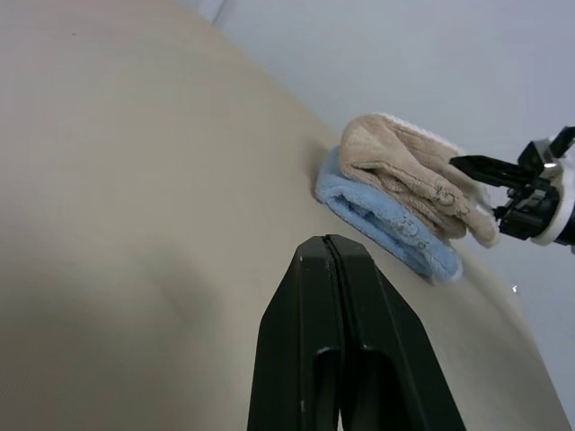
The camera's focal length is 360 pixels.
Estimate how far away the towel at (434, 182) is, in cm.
34.2
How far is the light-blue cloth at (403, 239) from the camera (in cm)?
35.6
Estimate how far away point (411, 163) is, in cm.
33.3
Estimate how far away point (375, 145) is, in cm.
34.0
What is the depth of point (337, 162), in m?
0.363
